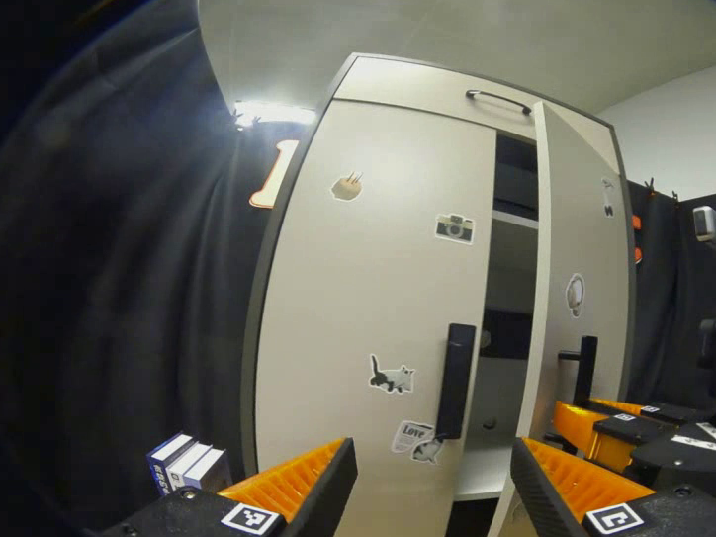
sensor-to-point at (249, 128) distance (millimetres):
1081
the point at (443, 276) depth estimate (millimetres):
353
deeper of the point at (692, 277) and the point at (478, 292):
point at (692, 277)
closest between the point at (482, 295) and the point at (637, 155):
point at (482, 295)
